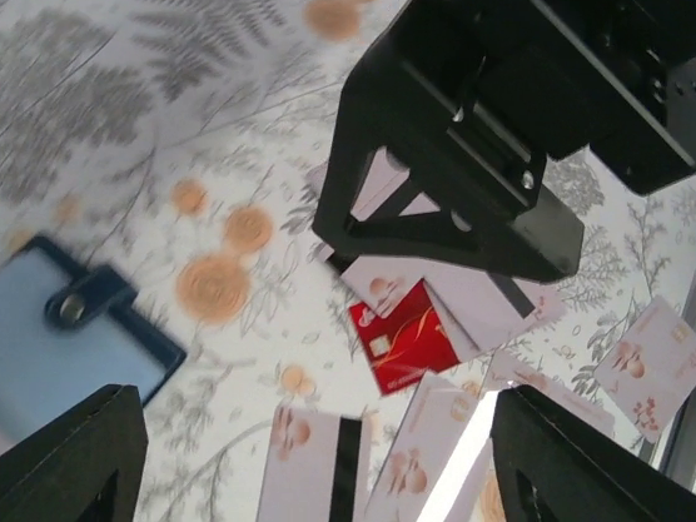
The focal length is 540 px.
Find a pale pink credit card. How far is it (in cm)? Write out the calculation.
Location: (650, 371)
Endpoints: (620, 340), (686, 396)
Span in the image = √((686 − 620)² + (396 − 340)²) = 87 px
Actual span ≈ 5.4 cm
Depth = focal length × actual span ÷ span in the image = 540 × 5.4 ÷ 87 = 33.5 cm
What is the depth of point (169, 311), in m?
0.29
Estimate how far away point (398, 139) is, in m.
0.11
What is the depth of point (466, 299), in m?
0.33
